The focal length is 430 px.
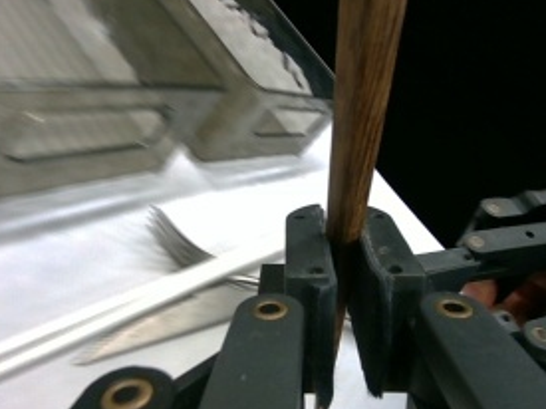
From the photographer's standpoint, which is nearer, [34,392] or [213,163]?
[34,392]

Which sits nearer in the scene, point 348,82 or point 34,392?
point 348,82

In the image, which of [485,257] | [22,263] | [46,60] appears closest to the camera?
[485,257]

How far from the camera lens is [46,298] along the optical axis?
19.7 centimetres

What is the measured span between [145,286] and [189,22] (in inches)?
7.18

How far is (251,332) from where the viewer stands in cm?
6.6

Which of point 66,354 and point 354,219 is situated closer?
point 354,219

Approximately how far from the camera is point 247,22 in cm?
45.3

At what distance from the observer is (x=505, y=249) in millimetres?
156

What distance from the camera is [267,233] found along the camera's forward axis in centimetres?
32.4

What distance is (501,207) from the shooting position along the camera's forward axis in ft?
0.56

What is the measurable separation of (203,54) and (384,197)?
29.3 centimetres

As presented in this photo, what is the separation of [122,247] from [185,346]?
64 mm

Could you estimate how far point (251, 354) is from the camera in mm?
61

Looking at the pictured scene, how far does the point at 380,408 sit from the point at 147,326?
0.17 m

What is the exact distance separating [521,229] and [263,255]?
166mm

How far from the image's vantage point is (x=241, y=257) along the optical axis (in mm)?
282

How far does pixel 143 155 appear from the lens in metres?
0.26

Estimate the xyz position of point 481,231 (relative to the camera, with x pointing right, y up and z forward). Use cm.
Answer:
(8.1, -1.0, 16.2)

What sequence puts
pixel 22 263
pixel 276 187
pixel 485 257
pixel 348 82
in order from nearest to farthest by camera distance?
pixel 348 82
pixel 485 257
pixel 22 263
pixel 276 187

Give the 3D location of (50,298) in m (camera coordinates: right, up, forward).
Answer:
(-0.099, -0.042, 0.198)

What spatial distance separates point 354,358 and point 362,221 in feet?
0.77

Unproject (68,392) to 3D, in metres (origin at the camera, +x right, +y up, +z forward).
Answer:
(-0.083, -0.076, 0.179)
